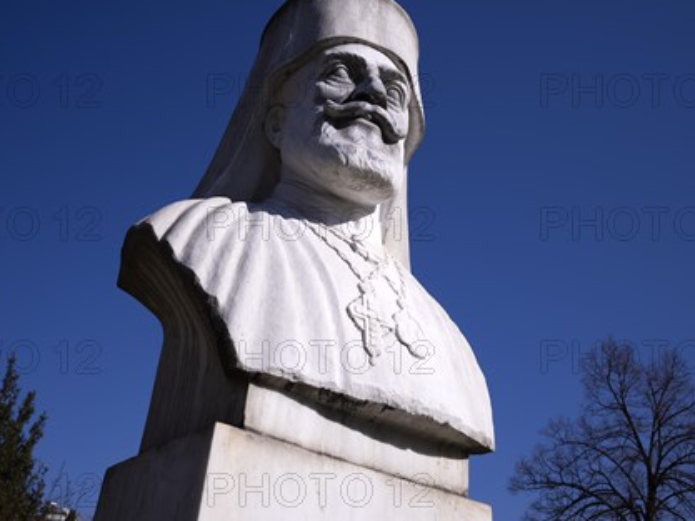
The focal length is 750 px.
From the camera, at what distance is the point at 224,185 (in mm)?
3295

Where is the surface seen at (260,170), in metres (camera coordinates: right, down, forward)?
(-0.39, -0.40, 3.37)

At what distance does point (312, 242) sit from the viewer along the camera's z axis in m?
2.93

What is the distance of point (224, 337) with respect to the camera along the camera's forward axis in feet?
7.55

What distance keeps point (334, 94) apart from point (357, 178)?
0.39 metres

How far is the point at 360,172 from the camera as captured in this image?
301 cm

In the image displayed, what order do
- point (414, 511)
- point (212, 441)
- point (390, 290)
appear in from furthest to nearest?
1. point (390, 290)
2. point (414, 511)
3. point (212, 441)

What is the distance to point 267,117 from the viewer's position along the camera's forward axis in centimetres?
341

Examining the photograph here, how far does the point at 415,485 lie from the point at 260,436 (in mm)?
621

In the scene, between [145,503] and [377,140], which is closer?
[145,503]

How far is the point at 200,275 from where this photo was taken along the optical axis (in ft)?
8.03

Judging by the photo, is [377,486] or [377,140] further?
[377,140]

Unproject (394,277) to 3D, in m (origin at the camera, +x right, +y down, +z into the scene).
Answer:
(0.19, 0.07, 3.07)

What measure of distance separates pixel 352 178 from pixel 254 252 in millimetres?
588

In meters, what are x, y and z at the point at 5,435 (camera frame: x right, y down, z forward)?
(-8.17, 4.19, 18.06)

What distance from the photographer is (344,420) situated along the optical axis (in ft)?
8.00

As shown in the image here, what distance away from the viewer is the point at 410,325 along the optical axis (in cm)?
282

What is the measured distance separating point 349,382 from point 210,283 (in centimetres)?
55

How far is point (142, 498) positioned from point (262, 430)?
47cm

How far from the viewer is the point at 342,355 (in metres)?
2.47

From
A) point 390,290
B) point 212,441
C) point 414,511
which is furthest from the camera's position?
point 390,290

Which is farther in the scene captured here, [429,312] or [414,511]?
[429,312]

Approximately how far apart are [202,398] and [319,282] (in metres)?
0.59
